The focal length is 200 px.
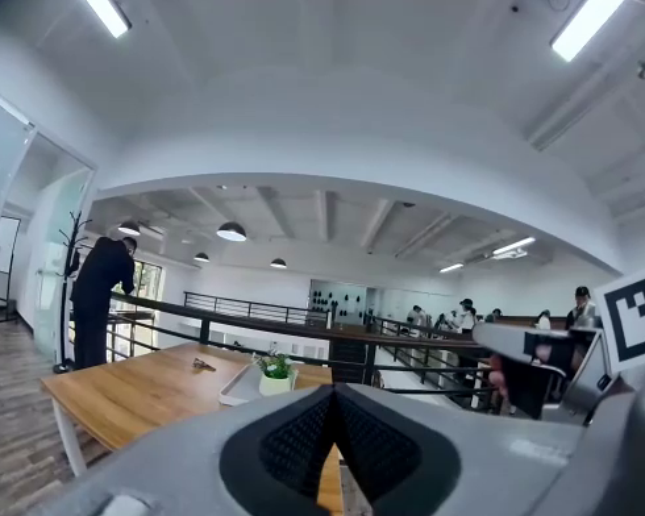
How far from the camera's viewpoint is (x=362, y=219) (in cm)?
556.1

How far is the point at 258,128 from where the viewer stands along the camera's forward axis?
1.762 metres

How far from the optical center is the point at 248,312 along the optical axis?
22.708 feet

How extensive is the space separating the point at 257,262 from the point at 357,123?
6.172 metres

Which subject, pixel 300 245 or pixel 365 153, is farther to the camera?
pixel 300 245

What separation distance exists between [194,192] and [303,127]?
3718 millimetres

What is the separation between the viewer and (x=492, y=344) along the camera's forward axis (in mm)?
112

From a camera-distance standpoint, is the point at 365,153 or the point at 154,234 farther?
the point at 154,234

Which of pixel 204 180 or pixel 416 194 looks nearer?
pixel 416 194

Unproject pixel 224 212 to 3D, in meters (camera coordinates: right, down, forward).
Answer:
(-2.764, -1.325, 5.368)

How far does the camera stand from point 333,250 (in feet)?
23.444

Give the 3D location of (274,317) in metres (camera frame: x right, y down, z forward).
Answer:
(-1.799, 2.182, 7.004)

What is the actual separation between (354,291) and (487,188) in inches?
232.70

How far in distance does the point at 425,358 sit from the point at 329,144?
317.6 centimetres

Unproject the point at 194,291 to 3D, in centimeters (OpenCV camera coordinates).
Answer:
(-504.8, 119.4, 702.1)

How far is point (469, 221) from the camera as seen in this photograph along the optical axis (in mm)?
4097

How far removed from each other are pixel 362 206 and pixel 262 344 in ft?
18.531

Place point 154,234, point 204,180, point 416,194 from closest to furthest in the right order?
point 416,194 < point 204,180 < point 154,234

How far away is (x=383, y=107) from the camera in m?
1.779

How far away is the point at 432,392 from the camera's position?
1205 millimetres

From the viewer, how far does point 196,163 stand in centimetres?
169.2

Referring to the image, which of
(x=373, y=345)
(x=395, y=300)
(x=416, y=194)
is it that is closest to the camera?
(x=373, y=345)

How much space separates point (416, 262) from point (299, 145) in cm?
653.6
